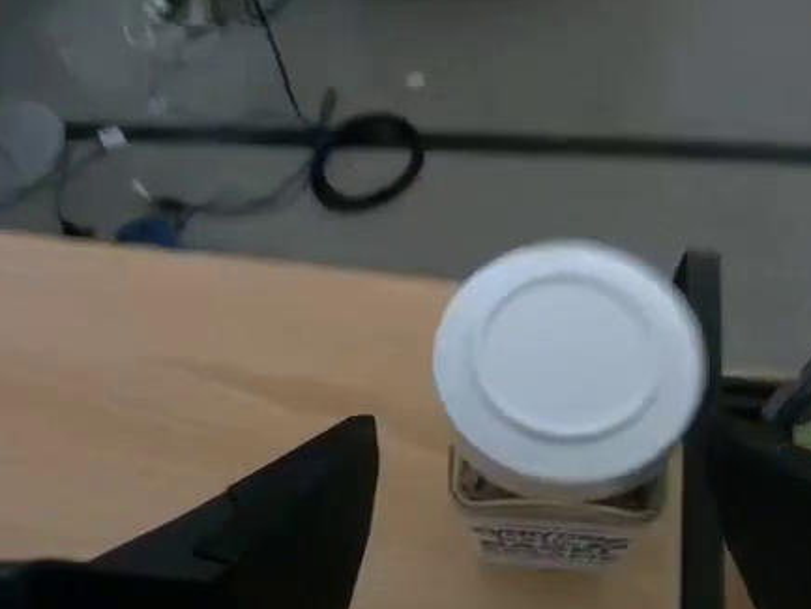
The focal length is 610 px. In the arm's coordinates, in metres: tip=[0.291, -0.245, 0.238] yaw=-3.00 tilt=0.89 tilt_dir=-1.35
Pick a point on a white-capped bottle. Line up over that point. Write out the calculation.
White-capped bottle: at (568, 400)
Going straight down, the gripper lands at: (540, 438)
Offset right in the image ≈ 0.004 m
Offset up in the image ≈ 0.002 m
Image right, in the arm's axes = (cos(yaw), sin(yaw)) = (cos(-3.00), sin(-3.00)) = (-0.990, -0.141)
Image up, in the arm's axes = (-sin(yaw), cos(yaw)) = (0.141, -0.990)
Move = offset right × image right + offset up × image up = 0.004 × (-0.990, -0.141) + 0.002 × (0.141, -0.990) = (-0.004, -0.003) m
New position = tip + move = (0.291, -0.245) + (-0.004, -0.003) = (0.287, -0.248) m
Distance to move = √((-0.004)² + (-0.003)²) = 0.005 m
Lined up before the move (within 0.02 m)? 0.005 < 0.02, so yes
